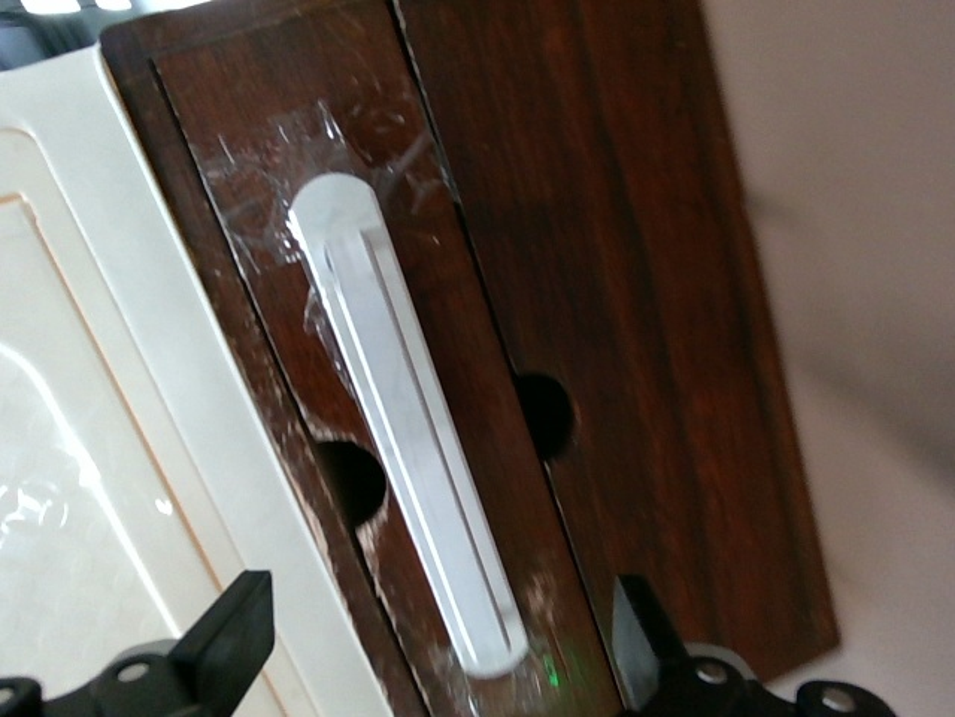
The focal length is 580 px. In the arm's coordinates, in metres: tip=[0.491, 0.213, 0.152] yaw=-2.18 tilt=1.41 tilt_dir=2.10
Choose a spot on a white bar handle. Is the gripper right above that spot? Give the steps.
White bar handle: pixel (408, 448)
Going straight down, the gripper lands at: (938, 347)
Error right in the picture: about -0.039 m
Error up in the picture: about -0.047 m
Picture right, in the arm's axes = (cos(yaw), sin(yaw)) = (cos(-2.18), sin(-2.18)) = (-0.572, -0.820)
Picture up, in the arm's axes = (-sin(yaw), cos(yaw)) = (0.820, -0.572)
Move = error right * picture right + error up * picture up = -0.039 * (-0.572, -0.820) + (-0.047) * (0.820, -0.572) = (-0.016, 0.059) m
New position = tip + move = (0.491, 0.213) + (-0.016, 0.059) = (0.475, 0.272) m
Distance to move = sqrt((-0.016)^2 + 0.059^2) = 0.061 m
Lined up (within 0.02 m)? 0.061 >= 0.02, so no
